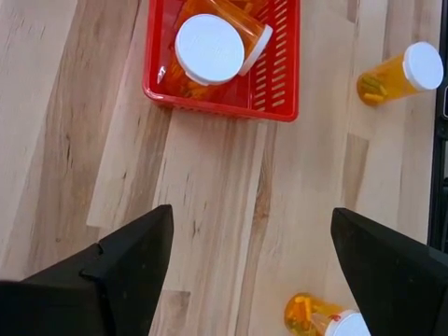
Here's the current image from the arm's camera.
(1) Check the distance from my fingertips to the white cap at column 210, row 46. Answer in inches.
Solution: About 5.2 in
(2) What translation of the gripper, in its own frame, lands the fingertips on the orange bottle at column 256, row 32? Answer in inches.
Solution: 0.4 in right, 3.0 in up, 6.3 in forward
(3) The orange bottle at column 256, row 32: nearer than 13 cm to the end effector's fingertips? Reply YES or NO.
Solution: NO
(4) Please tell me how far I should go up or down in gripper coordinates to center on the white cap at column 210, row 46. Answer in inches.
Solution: 2.5 in up
